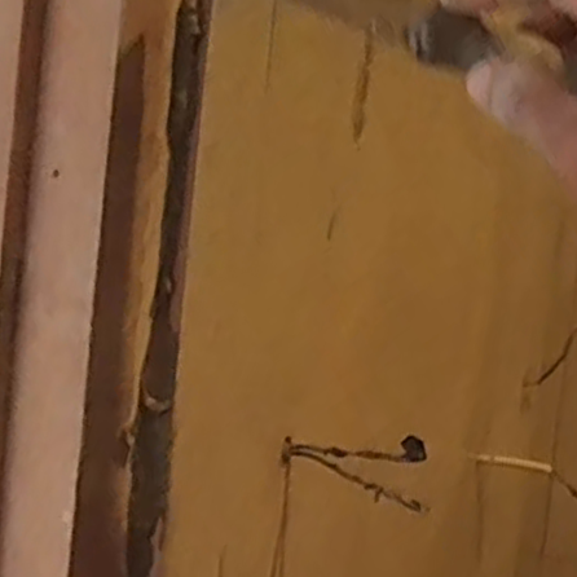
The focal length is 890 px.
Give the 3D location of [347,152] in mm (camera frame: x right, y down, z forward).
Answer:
(37, -84, 556)

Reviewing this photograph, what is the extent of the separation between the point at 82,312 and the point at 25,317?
0.089 feet

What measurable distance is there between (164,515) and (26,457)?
2.65 inches

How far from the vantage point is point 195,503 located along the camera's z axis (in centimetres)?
42.6

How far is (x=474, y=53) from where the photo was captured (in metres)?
0.341

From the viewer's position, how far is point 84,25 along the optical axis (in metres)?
0.376

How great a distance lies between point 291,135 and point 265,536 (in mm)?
221

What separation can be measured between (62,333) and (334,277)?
0.770 feet

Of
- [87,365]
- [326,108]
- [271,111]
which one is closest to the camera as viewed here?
[87,365]

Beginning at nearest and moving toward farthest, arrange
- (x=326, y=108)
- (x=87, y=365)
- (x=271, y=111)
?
(x=87, y=365) < (x=271, y=111) < (x=326, y=108)

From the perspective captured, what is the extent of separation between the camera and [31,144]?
0.380 metres

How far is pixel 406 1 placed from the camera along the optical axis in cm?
34.8

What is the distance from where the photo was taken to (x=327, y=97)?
0.518 metres

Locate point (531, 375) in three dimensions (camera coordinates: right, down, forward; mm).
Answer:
(349, 125, 1253)

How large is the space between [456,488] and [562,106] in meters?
0.731

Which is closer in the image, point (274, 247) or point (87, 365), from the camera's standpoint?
point (87, 365)

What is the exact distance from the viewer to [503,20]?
34.9 cm

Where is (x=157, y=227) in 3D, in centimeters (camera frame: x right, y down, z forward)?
(-5.6, -2.6, 39.7)

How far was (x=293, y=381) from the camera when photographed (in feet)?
1.724

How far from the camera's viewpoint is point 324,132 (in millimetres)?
523

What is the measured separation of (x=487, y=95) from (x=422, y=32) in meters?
0.034

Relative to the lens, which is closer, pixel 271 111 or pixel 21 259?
pixel 21 259

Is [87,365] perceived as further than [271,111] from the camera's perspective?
No
